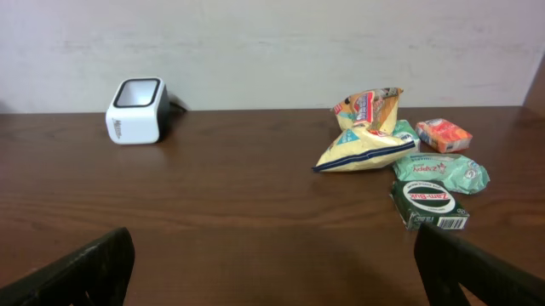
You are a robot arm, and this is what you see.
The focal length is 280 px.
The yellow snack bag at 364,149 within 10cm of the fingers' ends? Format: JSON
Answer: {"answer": false}
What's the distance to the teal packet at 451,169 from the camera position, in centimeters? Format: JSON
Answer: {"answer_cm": 36.9}
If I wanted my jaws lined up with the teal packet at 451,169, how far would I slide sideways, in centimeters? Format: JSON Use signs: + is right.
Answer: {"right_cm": 24.3}
